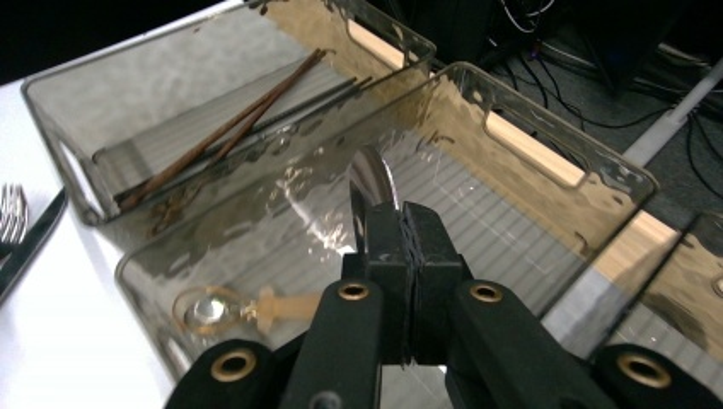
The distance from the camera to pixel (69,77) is 27.1 centimeters.
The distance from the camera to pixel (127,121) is 31.9 centimeters.
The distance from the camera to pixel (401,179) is 30.3 centimeters.
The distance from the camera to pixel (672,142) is 117.9 centimeters.
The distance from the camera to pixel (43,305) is 24.6 centimeters.
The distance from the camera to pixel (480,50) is 126.2 centimeters.
